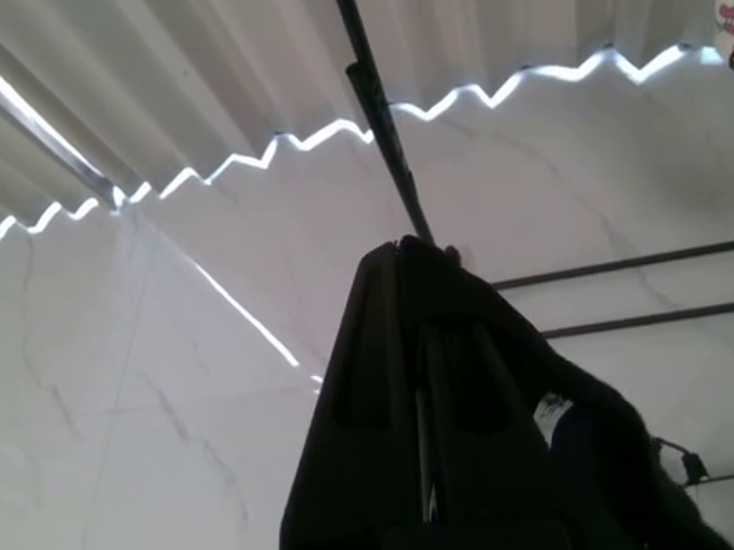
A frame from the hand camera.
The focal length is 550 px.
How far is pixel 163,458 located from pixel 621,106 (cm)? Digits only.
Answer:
147
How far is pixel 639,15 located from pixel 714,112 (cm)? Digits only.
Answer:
30
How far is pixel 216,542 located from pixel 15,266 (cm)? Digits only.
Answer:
124
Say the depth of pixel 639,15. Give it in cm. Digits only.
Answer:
136
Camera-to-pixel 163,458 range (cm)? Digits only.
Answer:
130
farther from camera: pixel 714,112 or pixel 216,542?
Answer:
pixel 714,112
